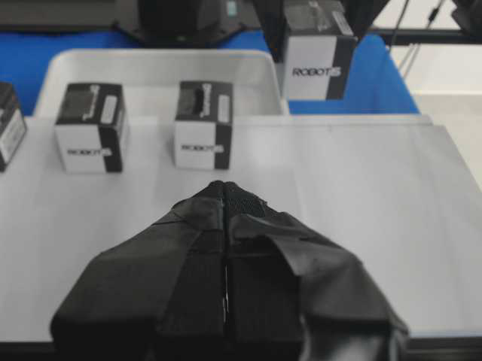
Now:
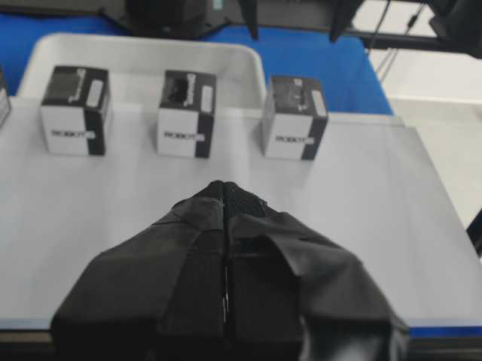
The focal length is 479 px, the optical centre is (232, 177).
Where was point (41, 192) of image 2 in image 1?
[59, 213]
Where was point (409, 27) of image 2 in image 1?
[430, 21]
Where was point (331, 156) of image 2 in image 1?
[357, 160]
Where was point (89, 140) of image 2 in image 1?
[105, 157]
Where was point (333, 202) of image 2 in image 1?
[361, 209]
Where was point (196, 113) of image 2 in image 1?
[214, 123]
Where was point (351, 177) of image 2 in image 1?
[379, 181]
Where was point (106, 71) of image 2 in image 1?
[120, 86]
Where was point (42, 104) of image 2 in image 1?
[57, 123]
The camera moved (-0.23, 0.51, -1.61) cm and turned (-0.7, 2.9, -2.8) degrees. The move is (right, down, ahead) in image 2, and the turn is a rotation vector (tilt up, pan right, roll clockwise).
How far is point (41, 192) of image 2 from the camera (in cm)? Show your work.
In image 1: (59, 213)
Lens distortion: small
Without the rotation = (59, 213) rotated by (0.7, -2.9, 2.8) degrees = (30, 199)
Shift in x = 30 − 41 = -11 px
Pixels from centre = 30 − 232 = -202 px
Depth = (focal length × move right − pixels from centre × move ahead) / shift = (479 × (-0.23) − (-202) × (-1.61)) / (-11) = (-110.17 − 325.22) / (-11) = -435.39 / (-11) = 39.6 cm
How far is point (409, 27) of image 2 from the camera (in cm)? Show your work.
In image 1: (430, 21)
Lens distortion: small
Without the rotation = (430, 21) rotated by (0.7, -2.9, 2.8) degrees = (410, 27)
Shift in x = 410 − 409 = 1 px, too small to triangulate
Depth ≈ 93.7 cm
